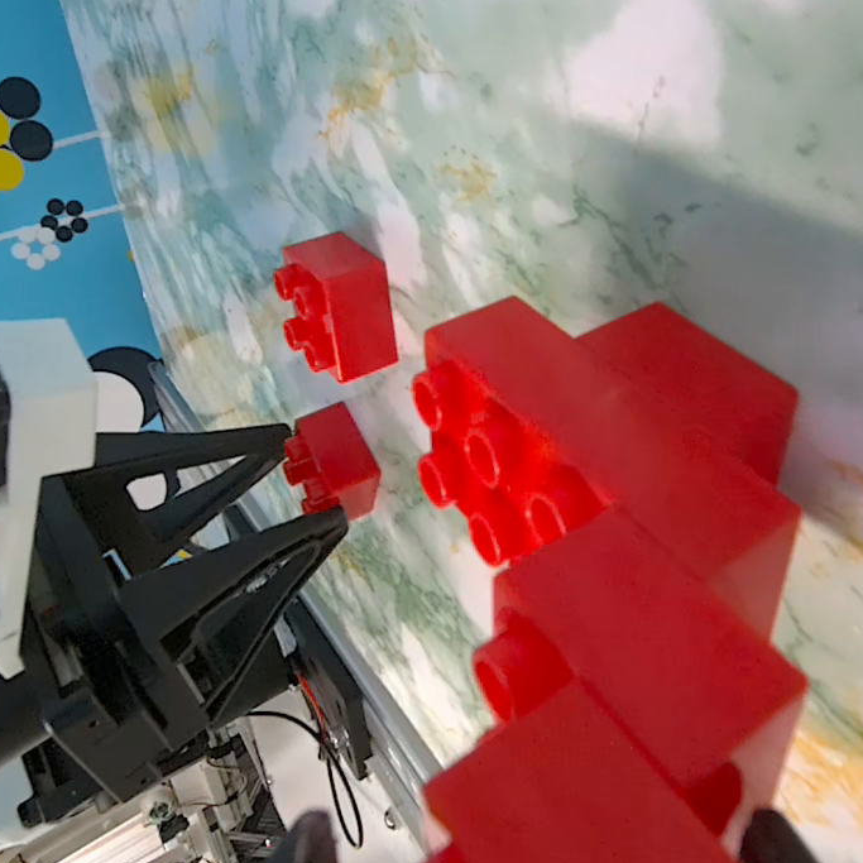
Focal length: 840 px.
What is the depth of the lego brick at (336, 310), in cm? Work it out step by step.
True size ≈ 3.9 cm
Endpoints: (320, 238), (352, 379)
Size in the image = √((352 - 320)² + (379 - 238)²) = 145 px
Distance = focal length × true size / size in the image = 840 × 3.9 / 145 = 22.6 cm
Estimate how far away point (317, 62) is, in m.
0.22
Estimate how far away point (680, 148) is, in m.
0.13
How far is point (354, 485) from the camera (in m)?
0.29
